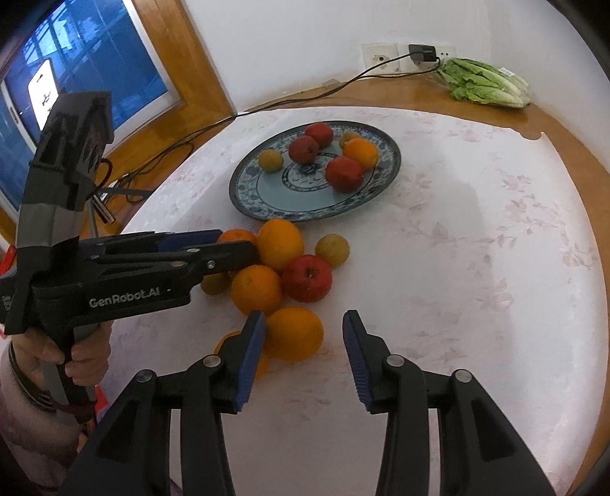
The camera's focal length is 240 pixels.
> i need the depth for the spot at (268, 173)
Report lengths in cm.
Around 24.8 cm.
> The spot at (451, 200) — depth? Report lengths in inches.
Estimated at 6.8 in.
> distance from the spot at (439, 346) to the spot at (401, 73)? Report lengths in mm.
About 600 mm apart.
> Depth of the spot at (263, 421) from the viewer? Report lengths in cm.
Roughly 11.8 cm.
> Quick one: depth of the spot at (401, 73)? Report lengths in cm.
It's roughly 41.0 cm from the lens.
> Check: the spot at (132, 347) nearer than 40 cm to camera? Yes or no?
yes
